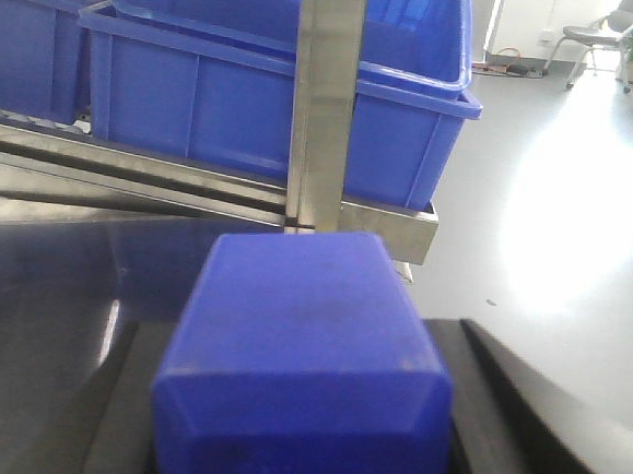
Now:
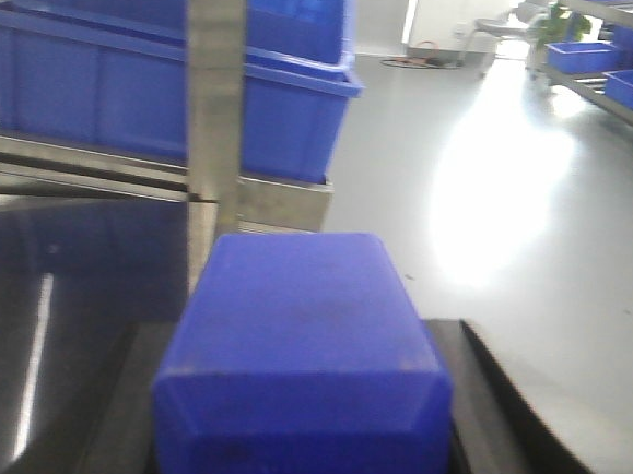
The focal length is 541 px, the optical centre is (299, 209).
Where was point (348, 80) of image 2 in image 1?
[464, 99]
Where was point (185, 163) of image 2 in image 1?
[283, 183]
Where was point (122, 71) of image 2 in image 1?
[223, 83]
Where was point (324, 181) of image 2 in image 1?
[429, 210]
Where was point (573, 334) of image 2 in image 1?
out of view
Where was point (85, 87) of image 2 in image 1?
[184, 99]
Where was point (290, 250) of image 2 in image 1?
moved
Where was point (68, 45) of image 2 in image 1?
[170, 54]
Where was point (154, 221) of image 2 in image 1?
hidden
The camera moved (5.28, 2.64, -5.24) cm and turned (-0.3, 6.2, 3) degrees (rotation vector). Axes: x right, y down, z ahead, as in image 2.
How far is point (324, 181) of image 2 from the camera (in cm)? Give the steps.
In image 1: (429, 210)
Lens distortion: small
Corrected for the turn = (429, 210) rotated by (0.3, -6.2, -3) degrees = (368, 202)
Shift in x = 368 - 324 = 44 px
Pixels from centre = 368 - 299 = 69 px
Depth = (focal length * move right - pixels from centre * move ahead) / shift = (541 * 5.28 - 69 * (-5.24)) / 44 = (2856.48 - (-361.56)) / 44 = 3218.04 / 44 = 73.1 cm
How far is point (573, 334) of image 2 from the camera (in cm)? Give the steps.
In image 1: out of view, so can't triangulate
Estimated depth ~ 161.7 cm
